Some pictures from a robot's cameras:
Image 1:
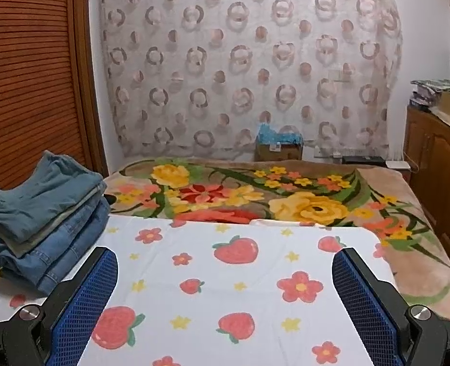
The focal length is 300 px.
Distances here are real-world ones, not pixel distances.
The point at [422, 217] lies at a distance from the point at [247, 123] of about 5 ft.
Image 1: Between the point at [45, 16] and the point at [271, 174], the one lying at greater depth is the point at [271, 174].
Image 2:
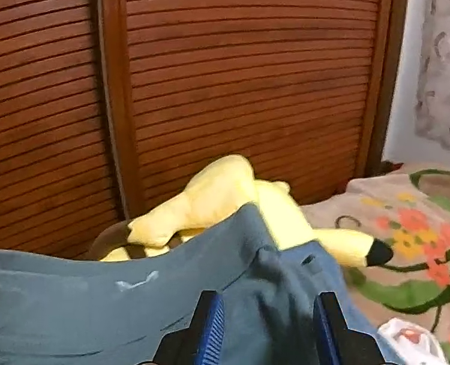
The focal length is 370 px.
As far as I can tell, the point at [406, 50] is 6 ft from the camera.
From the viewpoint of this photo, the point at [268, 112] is 3 ft away.
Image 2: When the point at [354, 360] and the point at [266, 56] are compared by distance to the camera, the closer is the point at [354, 360].
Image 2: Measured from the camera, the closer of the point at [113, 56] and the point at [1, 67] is the point at [1, 67].
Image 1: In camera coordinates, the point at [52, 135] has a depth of 4 ft.
